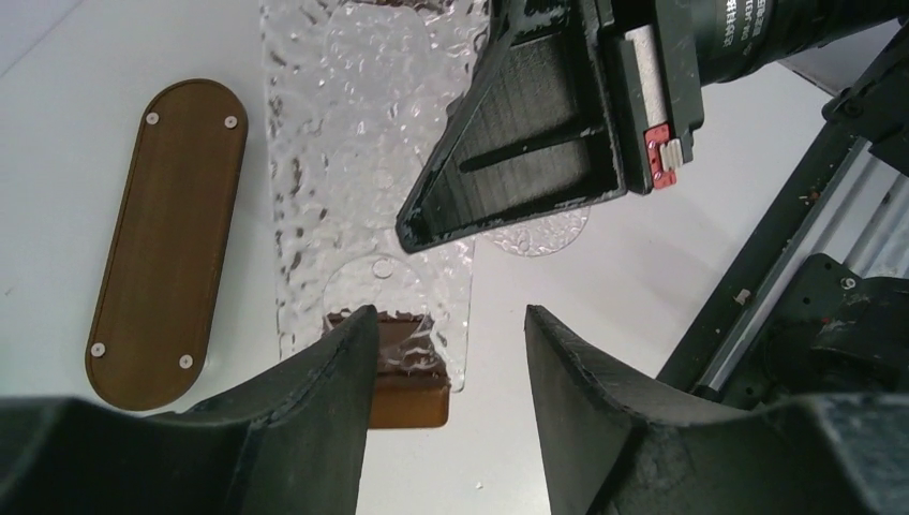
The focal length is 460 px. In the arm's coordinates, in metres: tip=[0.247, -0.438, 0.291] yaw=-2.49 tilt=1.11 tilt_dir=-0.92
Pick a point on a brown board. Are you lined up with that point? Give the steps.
Brown board: pixel (146, 346)
Going straight down, the gripper lands at: (452, 324)
Error right in the picture ≈ -0.265 m
Error up in the picture ≈ 0.000 m
Picture right, in the arm's axes = (cos(yaw), sin(yaw)) = (cos(-2.49), sin(-2.49)) = (-0.795, -0.606)
Picture up, in the arm's axes = (-sin(yaw), cos(yaw)) = (0.606, -0.795)
Move = error right * picture right + error up * picture up = -0.265 * (-0.795, -0.606) + 0.000 * (0.606, -0.795) = (0.211, 0.161) m
Goal = tip + move = (0.247, -0.438) + (0.211, 0.161) = (0.458, -0.277) m
Length of the move = sqrt(0.211^2 + 0.161^2) = 0.265 m
Lined up (within 0.02 m)? 0.265 >= 0.02, so no
